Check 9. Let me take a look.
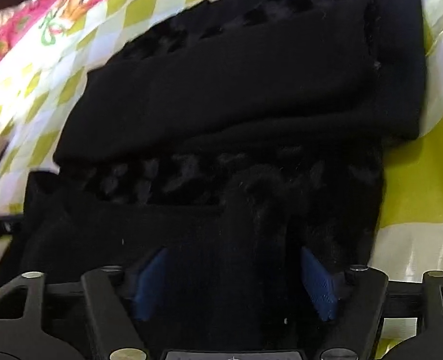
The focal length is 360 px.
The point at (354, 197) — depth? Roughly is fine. 169 mm
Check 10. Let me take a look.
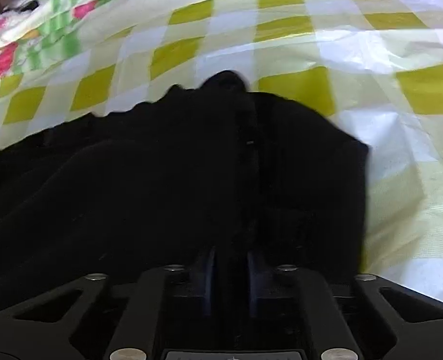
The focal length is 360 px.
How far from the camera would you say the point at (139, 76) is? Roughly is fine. 352 mm
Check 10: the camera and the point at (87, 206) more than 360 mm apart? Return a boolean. False
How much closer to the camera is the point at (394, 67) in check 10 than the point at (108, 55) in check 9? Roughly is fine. 235 mm
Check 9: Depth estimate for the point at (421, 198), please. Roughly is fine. 158 mm
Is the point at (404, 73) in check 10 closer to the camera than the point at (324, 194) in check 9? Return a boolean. False
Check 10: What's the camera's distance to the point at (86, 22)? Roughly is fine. 497 mm
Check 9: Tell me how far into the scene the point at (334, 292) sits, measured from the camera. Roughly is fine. 84 mm
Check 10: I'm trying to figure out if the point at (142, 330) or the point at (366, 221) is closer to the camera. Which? The point at (142, 330)
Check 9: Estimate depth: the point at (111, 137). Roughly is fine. 314 mm
